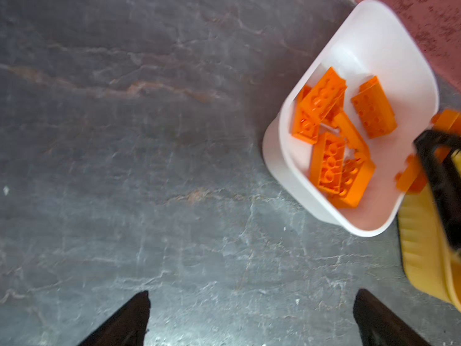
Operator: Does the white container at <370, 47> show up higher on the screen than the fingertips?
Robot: yes
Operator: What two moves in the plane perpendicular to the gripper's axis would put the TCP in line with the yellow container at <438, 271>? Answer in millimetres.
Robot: 235 right, then 120 down
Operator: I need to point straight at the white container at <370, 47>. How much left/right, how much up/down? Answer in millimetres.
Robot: 168 right, then 115 up
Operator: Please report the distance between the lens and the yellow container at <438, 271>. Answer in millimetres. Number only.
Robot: 259
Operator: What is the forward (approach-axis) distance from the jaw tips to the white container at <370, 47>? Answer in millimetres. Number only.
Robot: 273
